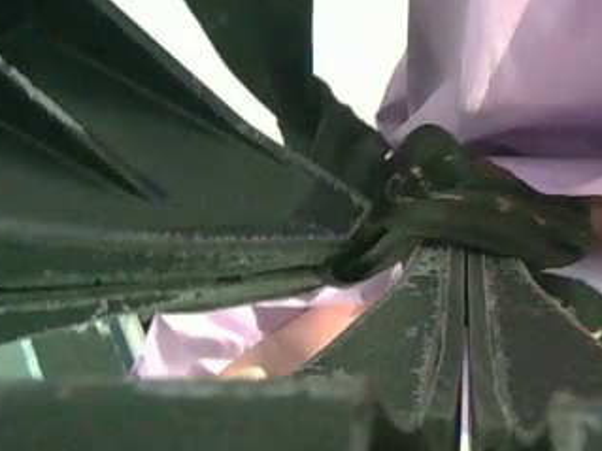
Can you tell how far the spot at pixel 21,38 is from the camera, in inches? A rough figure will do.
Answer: 6
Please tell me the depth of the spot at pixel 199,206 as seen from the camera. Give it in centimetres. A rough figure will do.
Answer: 14
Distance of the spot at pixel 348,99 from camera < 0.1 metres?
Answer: no
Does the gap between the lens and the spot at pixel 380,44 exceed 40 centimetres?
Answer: no
